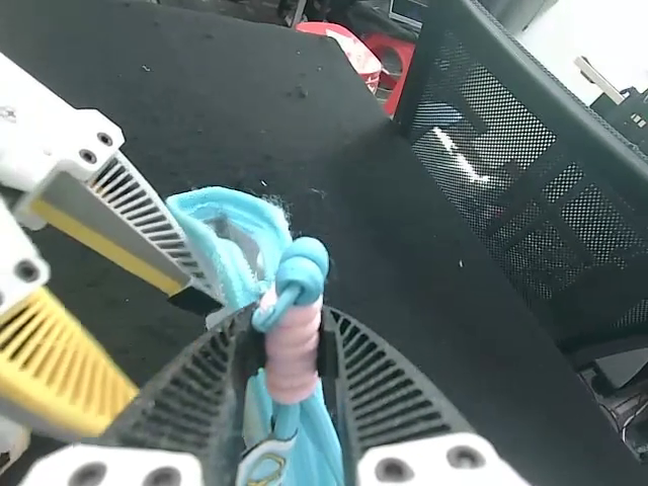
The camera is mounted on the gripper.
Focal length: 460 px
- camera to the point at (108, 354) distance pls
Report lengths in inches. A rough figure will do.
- It's about 12in away.
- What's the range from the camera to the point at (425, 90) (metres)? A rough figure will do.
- It's about 0.59m away.
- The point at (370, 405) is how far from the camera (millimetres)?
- Depth: 91mm.
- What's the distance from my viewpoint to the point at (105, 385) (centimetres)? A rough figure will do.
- Close to 12cm.
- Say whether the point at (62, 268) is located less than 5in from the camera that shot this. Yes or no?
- No.
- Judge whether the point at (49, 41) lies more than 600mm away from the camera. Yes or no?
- No.
